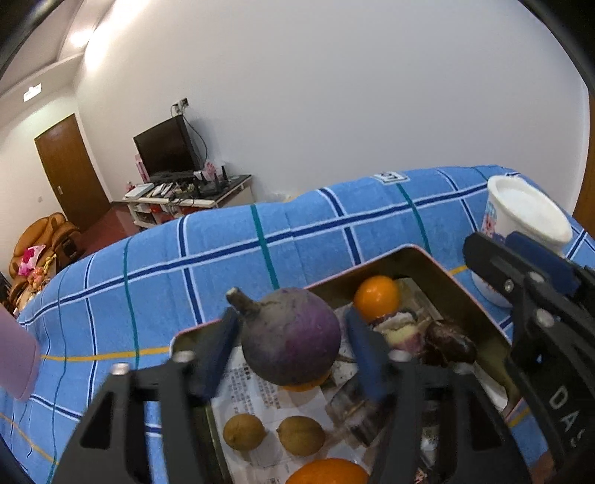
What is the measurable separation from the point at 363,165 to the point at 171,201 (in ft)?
4.038

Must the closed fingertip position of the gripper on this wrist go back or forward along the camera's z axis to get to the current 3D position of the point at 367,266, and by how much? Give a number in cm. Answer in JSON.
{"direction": "forward", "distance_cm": 3.2}

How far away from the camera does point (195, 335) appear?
0.466ft

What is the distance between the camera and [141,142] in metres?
1.486

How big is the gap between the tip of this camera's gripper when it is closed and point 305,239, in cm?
8.6

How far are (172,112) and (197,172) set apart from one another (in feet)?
1.887

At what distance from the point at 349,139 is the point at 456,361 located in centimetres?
111.1

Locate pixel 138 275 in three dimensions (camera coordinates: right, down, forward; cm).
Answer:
(-15.9, 2.1, 19.8)

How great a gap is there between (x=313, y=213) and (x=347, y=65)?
998mm

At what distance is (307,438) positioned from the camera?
96mm

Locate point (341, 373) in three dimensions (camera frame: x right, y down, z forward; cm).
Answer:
(3.6, 8.4, 14.4)

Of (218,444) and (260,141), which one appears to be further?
(260,141)

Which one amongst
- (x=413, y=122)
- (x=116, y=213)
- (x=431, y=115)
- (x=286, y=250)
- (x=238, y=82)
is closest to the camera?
(x=286, y=250)

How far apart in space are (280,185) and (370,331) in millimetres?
1380

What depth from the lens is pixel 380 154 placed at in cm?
96.7

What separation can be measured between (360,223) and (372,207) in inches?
0.88

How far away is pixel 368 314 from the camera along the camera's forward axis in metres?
0.156

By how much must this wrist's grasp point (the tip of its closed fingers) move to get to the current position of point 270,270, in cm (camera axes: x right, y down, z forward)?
(-1.8, -2.1, 6.8)

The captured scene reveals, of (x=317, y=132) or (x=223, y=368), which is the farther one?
(x=317, y=132)

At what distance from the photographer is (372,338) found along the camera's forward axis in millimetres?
83

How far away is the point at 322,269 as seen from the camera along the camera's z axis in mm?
198

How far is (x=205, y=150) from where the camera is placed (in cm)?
145.3

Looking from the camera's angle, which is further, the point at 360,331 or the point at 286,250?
the point at 286,250

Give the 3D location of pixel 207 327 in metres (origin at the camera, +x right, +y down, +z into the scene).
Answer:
(-0.057, 0.050, 0.143)

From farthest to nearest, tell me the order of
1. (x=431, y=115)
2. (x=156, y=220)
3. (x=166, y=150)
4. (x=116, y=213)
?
(x=116, y=213) > (x=156, y=220) > (x=166, y=150) > (x=431, y=115)

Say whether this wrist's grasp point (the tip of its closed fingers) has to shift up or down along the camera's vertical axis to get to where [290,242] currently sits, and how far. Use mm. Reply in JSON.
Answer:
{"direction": "up", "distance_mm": 45}

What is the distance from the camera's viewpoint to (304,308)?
9.6 centimetres
